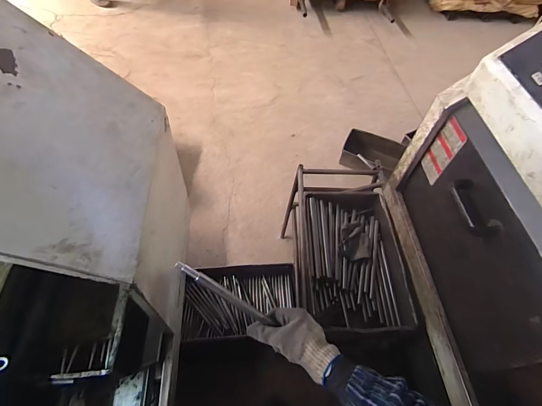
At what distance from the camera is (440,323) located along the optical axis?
2.701 feet

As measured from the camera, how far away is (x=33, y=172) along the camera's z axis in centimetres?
43.5

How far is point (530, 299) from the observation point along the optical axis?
577mm

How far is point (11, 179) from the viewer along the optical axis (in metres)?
0.41

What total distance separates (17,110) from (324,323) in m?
0.86

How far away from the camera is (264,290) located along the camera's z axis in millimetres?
1620

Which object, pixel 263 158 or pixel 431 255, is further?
pixel 263 158

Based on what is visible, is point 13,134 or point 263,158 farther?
point 263,158

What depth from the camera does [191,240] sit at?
182.0cm

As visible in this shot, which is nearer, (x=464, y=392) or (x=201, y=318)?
(x=464, y=392)

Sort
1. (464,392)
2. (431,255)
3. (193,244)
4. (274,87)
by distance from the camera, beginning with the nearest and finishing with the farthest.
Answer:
(464,392) → (431,255) → (193,244) → (274,87)

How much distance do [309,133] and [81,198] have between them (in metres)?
2.12

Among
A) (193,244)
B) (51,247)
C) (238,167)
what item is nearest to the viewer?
(51,247)

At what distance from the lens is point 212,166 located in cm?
219.6

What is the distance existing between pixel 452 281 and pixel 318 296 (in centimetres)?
37.1

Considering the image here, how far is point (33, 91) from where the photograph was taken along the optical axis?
0.48 meters

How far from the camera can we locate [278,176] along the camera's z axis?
217.7cm

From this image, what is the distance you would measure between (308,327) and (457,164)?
0.56 m

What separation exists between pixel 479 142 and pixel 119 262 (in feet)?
2.44

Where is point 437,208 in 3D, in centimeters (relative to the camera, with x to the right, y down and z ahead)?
(45.7, 1.4, 85.9)

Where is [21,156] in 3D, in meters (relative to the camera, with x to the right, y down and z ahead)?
(-0.339, -0.065, 0.430)

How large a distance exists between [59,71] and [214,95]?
7.579ft

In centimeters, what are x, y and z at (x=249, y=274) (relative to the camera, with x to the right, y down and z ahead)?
(-10.9, 36.2, 163.5)
